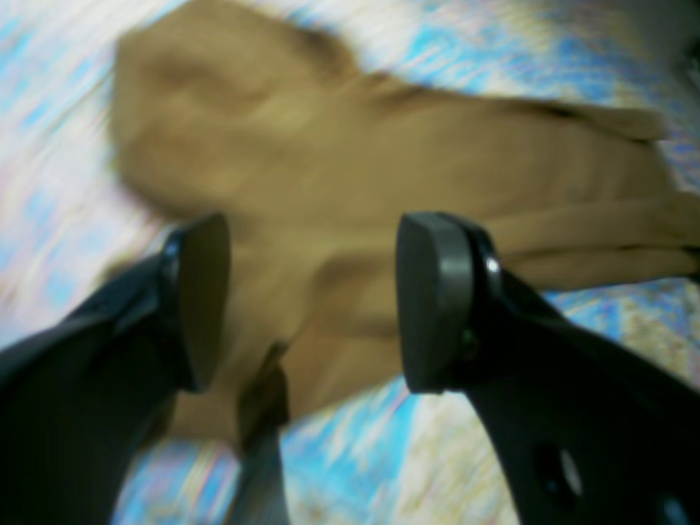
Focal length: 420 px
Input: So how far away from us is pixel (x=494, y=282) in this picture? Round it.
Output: 8 cm
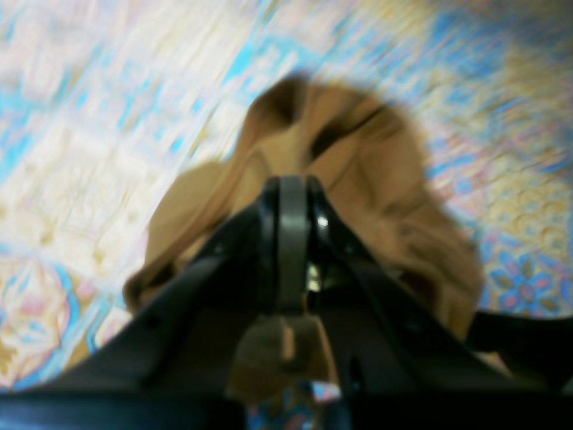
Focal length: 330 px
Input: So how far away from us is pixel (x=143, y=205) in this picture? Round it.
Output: 23 cm
